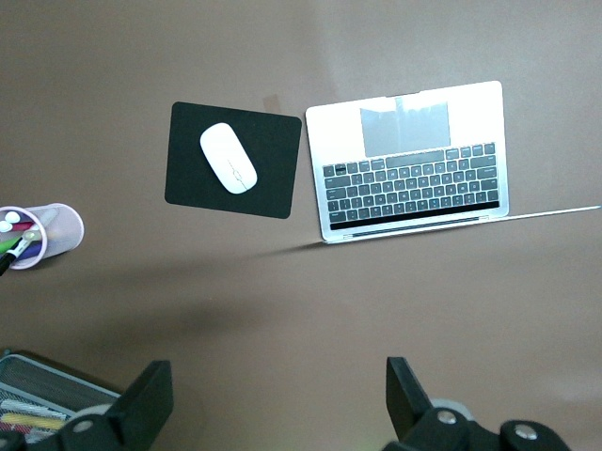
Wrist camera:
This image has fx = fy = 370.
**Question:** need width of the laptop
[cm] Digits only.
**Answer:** 30.1

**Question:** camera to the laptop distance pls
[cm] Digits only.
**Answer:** 57.0

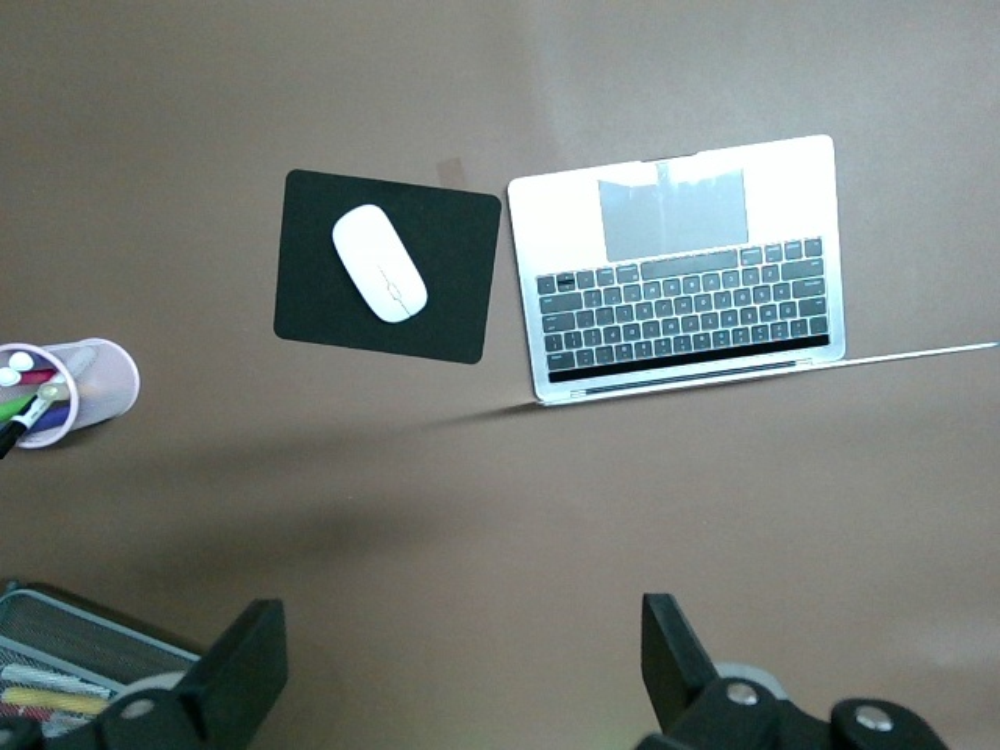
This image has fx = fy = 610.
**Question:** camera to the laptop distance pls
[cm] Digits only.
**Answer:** 57.1

